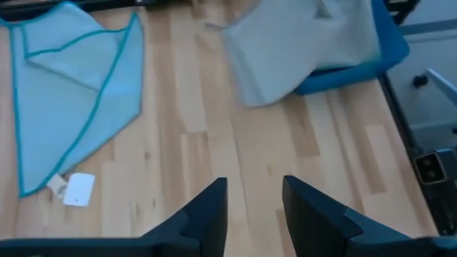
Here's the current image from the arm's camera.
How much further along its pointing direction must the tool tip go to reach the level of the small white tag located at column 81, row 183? 25.4 centimetres.
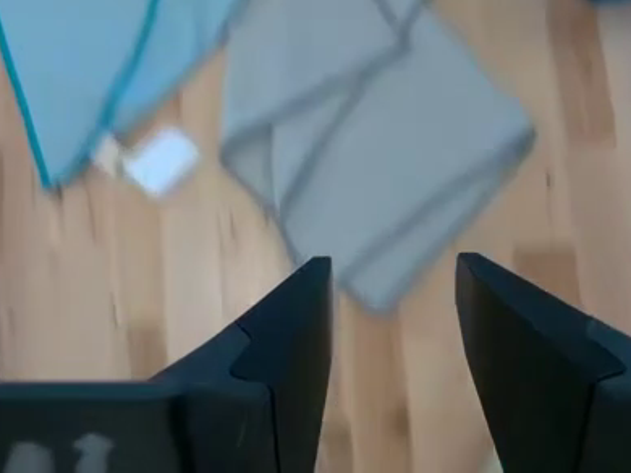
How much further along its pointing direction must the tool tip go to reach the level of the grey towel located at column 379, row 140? 29.4 centimetres.
